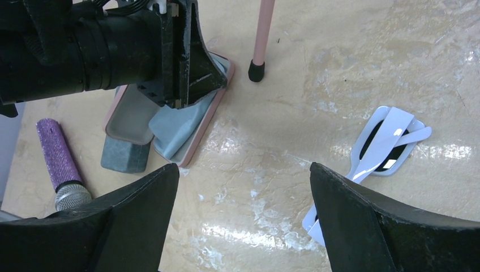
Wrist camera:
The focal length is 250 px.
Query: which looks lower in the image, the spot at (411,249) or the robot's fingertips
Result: the spot at (411,249)
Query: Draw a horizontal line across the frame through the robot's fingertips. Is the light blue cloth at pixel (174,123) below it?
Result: no
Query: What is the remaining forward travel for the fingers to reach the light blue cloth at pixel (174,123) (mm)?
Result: 166
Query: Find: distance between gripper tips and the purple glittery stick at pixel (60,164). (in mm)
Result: 433
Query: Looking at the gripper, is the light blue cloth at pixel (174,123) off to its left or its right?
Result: left
